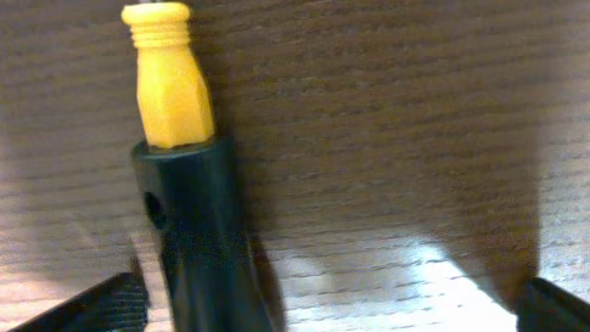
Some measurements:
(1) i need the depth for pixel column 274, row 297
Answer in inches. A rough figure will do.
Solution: 4 in
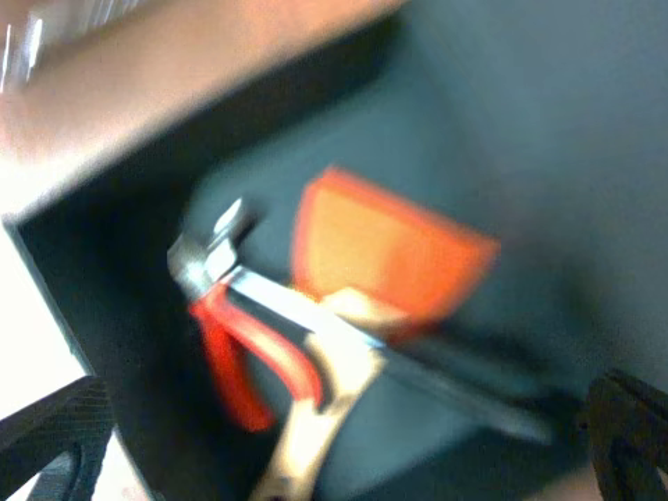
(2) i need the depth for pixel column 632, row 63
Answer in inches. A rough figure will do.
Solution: 10 in
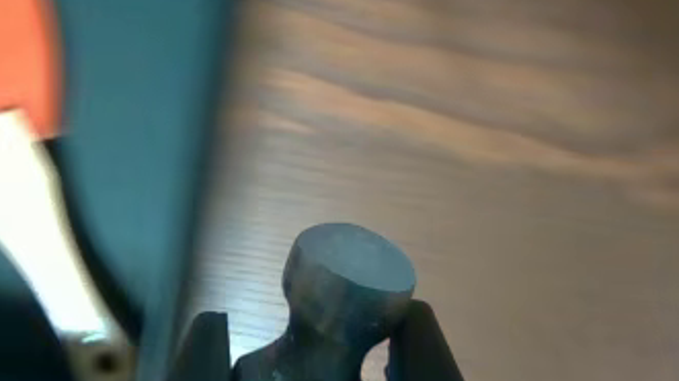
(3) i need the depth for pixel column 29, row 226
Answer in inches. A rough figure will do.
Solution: 10 in
